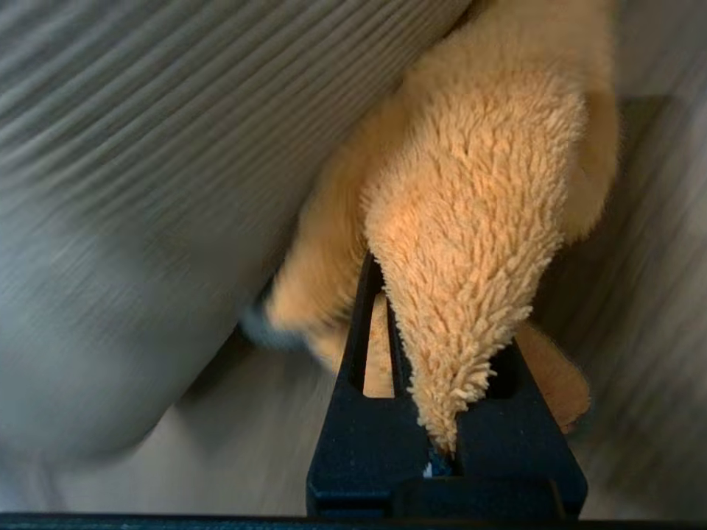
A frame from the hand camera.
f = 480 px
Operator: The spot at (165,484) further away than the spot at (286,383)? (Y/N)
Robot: Y
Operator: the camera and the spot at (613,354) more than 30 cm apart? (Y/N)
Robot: N
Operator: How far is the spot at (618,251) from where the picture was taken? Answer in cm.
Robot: The camera is 13.2 cm from the spot at (618,251).
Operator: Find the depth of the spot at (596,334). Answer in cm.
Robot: About 14.1 cm.
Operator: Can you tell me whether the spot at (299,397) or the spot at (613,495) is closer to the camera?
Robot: The spot at (613,495), I think.
